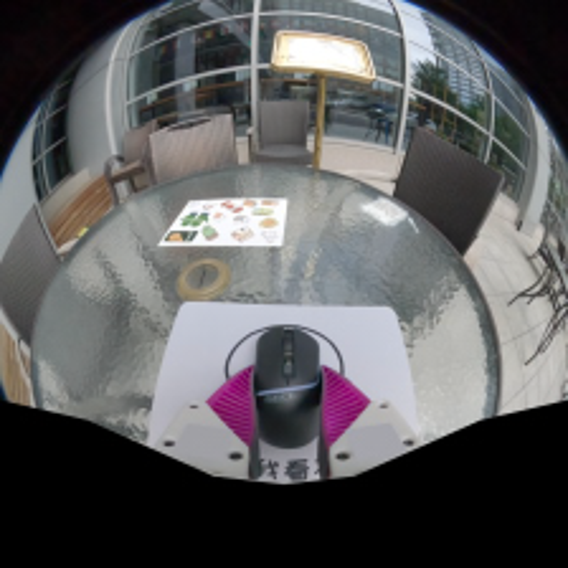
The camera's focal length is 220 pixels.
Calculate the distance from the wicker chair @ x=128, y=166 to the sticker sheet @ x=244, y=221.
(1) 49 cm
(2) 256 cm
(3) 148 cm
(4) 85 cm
2
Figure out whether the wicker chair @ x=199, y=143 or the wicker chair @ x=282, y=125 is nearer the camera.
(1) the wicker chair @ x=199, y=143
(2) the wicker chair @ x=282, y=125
1
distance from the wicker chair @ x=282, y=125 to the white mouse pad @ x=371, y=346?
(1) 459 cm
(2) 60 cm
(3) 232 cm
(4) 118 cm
3
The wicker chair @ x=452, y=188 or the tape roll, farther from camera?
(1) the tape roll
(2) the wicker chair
2
